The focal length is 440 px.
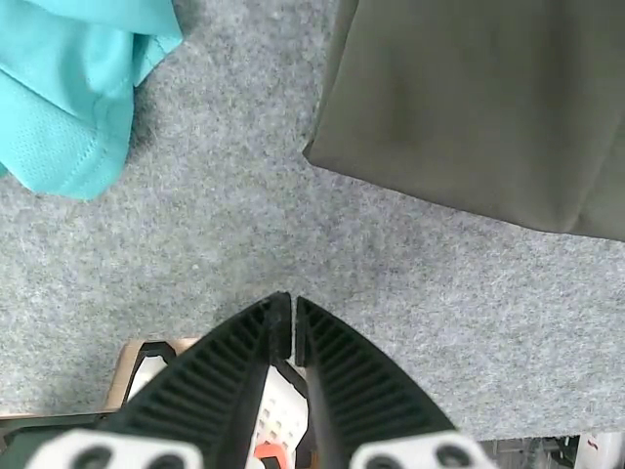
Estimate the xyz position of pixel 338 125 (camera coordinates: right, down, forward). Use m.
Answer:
(0.006, -0.041, 0.163)

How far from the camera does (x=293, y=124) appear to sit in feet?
0.64

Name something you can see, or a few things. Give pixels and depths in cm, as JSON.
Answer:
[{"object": "folded dark olive shirt", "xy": [489, 98], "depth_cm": 15.4}]

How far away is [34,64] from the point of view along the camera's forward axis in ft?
0.49

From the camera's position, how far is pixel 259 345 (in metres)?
0.11

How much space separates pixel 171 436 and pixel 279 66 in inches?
5.95

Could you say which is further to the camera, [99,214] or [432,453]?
[99,214]

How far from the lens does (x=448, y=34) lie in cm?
14.7

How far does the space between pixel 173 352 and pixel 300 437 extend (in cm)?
8.9

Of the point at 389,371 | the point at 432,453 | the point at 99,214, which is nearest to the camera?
the point at 432,453

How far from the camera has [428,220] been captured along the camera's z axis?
0.21 m

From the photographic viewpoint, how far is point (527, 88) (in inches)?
5.99

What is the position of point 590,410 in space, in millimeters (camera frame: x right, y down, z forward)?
(161, 106, 265)

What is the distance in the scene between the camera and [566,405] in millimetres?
263

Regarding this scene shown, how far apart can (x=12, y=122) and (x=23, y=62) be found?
0.02 meters

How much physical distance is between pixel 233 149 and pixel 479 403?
203mm

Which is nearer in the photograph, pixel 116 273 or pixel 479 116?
pixel 479 116

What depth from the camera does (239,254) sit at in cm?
22.3
